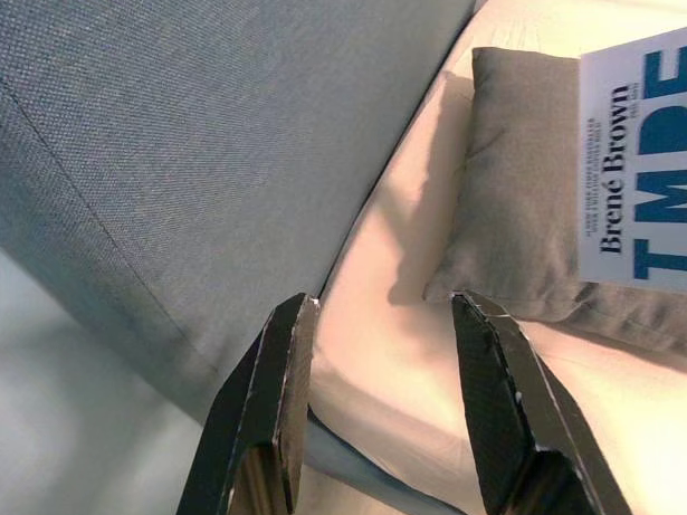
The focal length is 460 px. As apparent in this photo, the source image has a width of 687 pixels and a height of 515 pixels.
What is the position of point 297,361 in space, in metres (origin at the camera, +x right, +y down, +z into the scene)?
(-0.009, 0.020, 0.087)

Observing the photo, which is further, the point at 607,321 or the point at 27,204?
the point at 607,321

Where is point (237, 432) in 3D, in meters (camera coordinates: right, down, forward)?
(-0.016, 0.027, 0.070)

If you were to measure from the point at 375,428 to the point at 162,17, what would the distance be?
0.377m

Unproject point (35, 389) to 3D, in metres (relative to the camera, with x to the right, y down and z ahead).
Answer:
(-0.210, 0.090, 0.311)

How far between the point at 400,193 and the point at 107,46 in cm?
43.1

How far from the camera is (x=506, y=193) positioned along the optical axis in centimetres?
41.4

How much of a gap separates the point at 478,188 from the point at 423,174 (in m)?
0.144

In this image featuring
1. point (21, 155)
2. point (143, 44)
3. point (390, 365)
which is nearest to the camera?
point (21, 155)

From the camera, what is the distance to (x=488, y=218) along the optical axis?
0.406 m

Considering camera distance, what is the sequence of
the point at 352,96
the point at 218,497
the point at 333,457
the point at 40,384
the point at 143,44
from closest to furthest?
the point at 218,497 → the point at 143,44 → the point at 40,384 → the point at 352,96 → the point at 333,457

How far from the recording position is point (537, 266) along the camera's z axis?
1.284 feet

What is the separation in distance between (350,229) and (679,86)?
34.3 centimetres

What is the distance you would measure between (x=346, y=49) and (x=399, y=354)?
27.2 cm

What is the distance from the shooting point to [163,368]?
0.291 metres

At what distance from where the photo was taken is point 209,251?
24.7 centimetres

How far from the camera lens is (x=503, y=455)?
2.98 inches

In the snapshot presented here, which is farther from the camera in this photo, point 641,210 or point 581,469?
point 641,210

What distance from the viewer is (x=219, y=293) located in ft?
0.899

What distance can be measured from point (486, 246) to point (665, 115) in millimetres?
171

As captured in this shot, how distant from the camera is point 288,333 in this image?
3.47 inches

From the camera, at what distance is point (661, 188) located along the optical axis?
0.853 ft

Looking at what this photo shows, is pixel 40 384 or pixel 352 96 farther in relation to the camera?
pixel 352 96
